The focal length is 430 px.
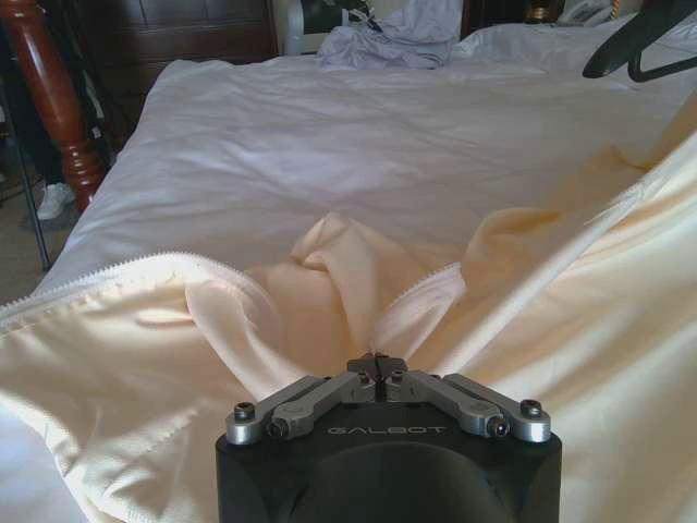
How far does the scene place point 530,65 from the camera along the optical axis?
4.074ft

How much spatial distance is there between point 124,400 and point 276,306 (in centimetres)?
11.2

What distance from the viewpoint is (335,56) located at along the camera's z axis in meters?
1.298

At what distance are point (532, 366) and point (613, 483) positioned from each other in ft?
0.249

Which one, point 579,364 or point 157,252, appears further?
point 157,252

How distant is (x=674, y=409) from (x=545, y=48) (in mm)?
1282

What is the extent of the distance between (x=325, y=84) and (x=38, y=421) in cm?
101.7

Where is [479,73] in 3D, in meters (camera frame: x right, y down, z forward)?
(0.351, -0.525, 1.162)

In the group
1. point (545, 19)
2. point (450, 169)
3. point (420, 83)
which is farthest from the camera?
point (545, 19)

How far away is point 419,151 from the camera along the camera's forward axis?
0.628 meters

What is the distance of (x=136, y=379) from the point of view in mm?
281

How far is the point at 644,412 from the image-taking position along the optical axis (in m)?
0.264

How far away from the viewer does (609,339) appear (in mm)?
304

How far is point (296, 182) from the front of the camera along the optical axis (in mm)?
572

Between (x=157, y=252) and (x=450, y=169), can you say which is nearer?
(x=157, y=252)

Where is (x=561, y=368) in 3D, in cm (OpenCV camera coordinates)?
(14.1, 6.9, 28.5)

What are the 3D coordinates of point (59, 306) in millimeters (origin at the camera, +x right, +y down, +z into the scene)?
(-206, 29, 300)

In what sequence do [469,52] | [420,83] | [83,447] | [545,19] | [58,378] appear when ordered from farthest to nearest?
1. [545,19]
2. [469,52]
3. [420,83]
4. [58,378]
5. [83,447]

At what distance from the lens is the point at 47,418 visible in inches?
9.70

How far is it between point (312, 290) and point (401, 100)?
0.701m

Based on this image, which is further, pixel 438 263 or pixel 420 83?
pixel 420 83

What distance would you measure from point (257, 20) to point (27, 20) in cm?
203.6

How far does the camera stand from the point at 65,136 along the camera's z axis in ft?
3.532
